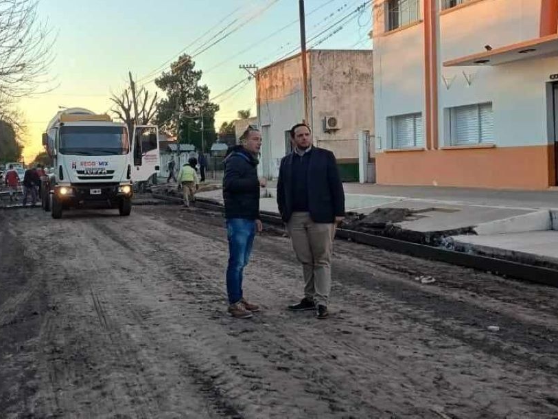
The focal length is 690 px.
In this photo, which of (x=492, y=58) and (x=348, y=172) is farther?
(x=348, y=172)

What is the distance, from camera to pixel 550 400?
4488 mm

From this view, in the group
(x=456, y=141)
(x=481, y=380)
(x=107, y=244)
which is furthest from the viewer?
(x=456, y=141)

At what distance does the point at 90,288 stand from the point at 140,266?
182cm

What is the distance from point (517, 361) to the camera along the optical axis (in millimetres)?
5362

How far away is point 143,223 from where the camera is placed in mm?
18311

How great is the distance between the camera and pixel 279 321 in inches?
270

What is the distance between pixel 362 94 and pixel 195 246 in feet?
81.2

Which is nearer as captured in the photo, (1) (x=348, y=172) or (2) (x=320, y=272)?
(2) (x=320, y=272)

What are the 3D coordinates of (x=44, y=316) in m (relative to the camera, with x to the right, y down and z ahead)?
(-2.45, 1.12, 7.29)

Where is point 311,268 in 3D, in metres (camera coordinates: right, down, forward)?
(0.34, 0.62, 7.20)

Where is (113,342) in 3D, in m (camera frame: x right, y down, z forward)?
(-1.46, 1.17, 6.15)

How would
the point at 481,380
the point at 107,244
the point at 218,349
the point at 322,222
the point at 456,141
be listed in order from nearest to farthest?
the point at 481,380
the point at 218,349
the point at 322,222
the point at 107,244
the point at 456,141

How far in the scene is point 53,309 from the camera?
7654 millimetres

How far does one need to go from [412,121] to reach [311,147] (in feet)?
58.2

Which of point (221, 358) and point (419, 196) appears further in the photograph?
point (419, 196)

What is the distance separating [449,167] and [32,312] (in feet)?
54.2

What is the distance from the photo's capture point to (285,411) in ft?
14.4

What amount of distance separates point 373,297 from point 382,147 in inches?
719

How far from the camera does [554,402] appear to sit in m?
4.45

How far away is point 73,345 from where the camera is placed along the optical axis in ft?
20.0

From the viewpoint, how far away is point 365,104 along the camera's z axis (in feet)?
118

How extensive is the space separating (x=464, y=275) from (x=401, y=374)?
4.77 metres
